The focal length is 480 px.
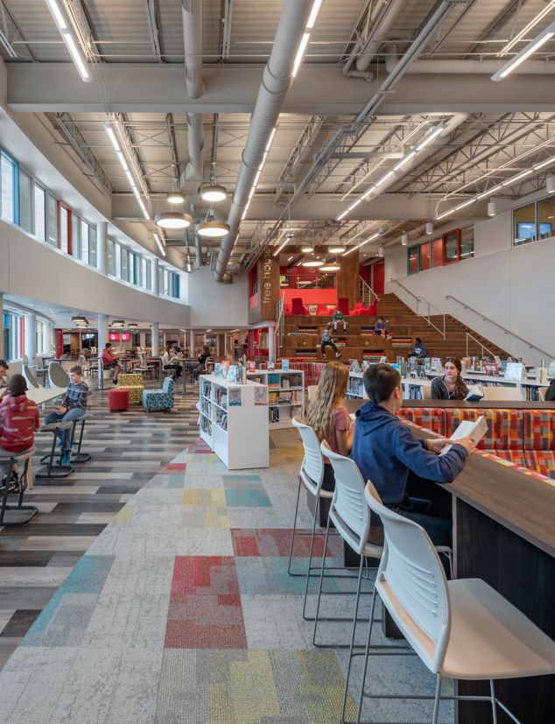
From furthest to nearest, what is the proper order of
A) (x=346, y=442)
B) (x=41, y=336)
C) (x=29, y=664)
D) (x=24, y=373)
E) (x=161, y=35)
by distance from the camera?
1. (x=41, y=336)
2. (x=24, y=373)
3. (x=161, y=35)
4. (x=346, y=442)
5. (x=29, y=664)

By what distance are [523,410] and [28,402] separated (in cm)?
445

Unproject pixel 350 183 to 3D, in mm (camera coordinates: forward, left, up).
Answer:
(13641, -2062, 5037)

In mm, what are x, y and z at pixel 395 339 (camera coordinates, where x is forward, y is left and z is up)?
(17531, -4269, 825)

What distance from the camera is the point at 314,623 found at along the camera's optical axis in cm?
271

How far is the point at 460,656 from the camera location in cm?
143

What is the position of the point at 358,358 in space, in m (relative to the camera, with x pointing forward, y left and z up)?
(16.22, -2.72, 0.12)

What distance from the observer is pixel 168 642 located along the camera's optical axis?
2.54m

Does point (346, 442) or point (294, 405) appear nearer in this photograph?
point (346, 442)

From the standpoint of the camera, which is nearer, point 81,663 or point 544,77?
point 81,663

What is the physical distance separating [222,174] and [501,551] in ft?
40.3

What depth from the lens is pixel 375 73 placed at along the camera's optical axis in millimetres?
7234

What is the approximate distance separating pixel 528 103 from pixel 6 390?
323 inches

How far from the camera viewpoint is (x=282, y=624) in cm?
271

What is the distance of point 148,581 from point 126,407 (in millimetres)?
8889

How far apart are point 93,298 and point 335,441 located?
12068 millimetres

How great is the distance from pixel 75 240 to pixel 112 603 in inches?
509

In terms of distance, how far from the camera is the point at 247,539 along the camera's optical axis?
3887 millimetres

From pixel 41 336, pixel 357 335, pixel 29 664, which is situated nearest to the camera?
pixel 29 664

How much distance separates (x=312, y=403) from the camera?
383 cm

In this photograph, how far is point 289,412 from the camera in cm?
950

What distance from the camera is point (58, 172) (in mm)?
10016

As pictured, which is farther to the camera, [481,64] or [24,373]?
[24,373]
